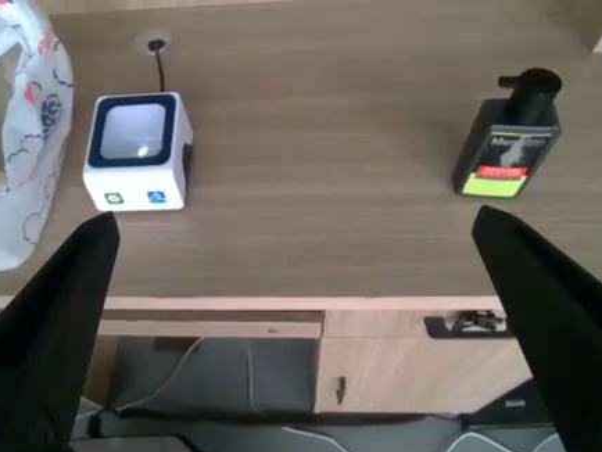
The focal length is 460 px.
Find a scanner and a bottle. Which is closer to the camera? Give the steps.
Scanner: pixel (139, 150), depth ≈ 45.3 cm
Bottle: pixel (508, 139), depth ≈ 39.1 cm
Compare the depths: 39.1 < 45.3
Closer to the camera: bottle
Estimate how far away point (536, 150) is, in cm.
39.9
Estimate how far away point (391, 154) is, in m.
0.503
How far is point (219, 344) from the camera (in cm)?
114.6
